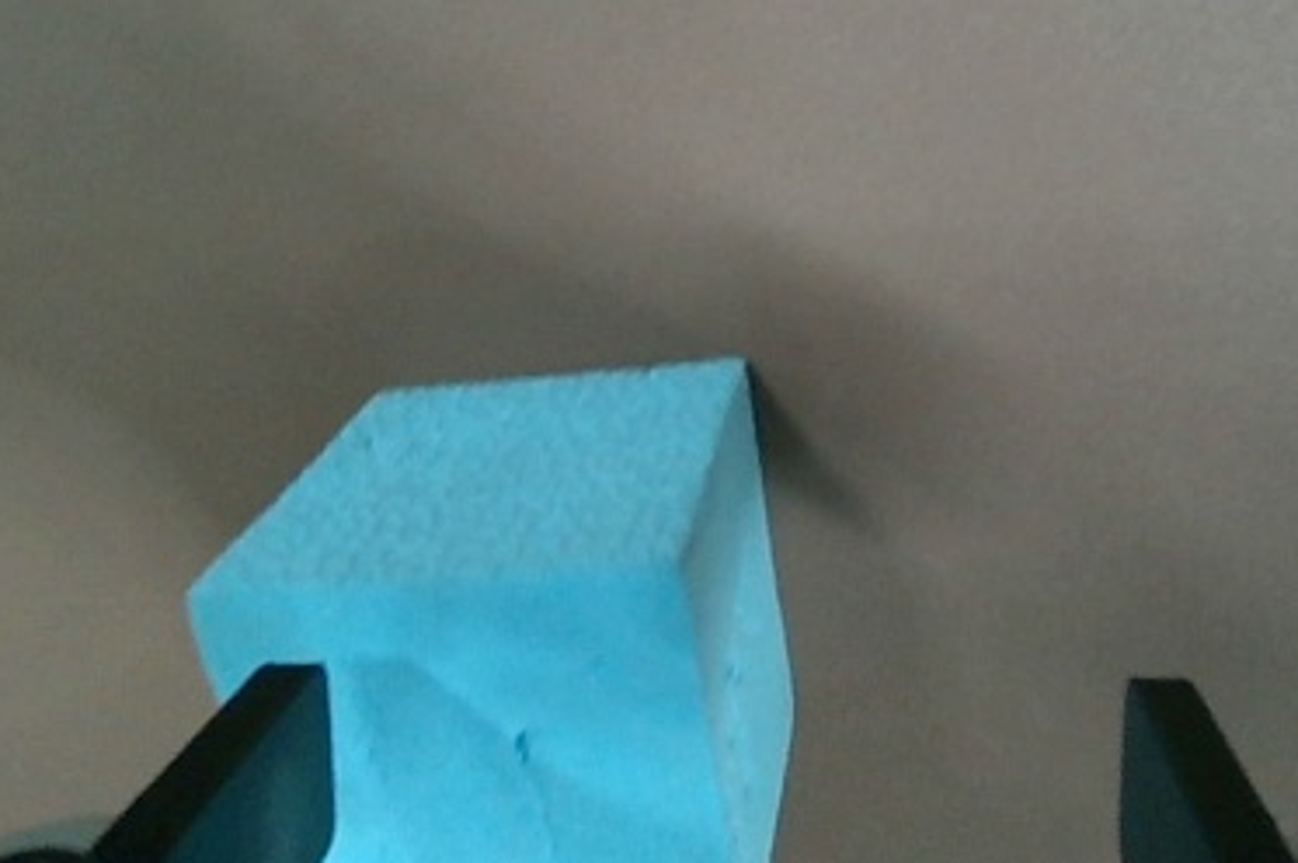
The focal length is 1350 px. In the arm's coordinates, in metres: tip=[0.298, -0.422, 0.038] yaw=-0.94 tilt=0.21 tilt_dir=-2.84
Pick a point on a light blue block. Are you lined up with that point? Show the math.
Light blue block: at (520, 568)
Where the gripper would land: (729, 743)
Offset right in the image ≈ -0.021 m
Offset up in the image ≈ 0.029 m
Image right, in the arm's axes = (cos(yaw), sin(yaw)) = (cos(-0.94), sin(-0.94)) = (0.590, -0.808)
Image up, in the arm's axes = (-sin(yaw), cos(yaw)) = (0.808, 0.590)
Move = offset right · image right + offset up · image up = -0.021 · (0.590, -0.808) + 0.029 · (0.808, 0.590) = (0.011, 0.034) m
Goal = tip + move = (0.298, -0.422) + (0.011, 0.034) = (0.309, -0.388) m
Distance to move = √(0.011² + 0.034²) = 0.036 m
Lined up (within 0.02 m)? 0.036 ≥ 0.02, so no
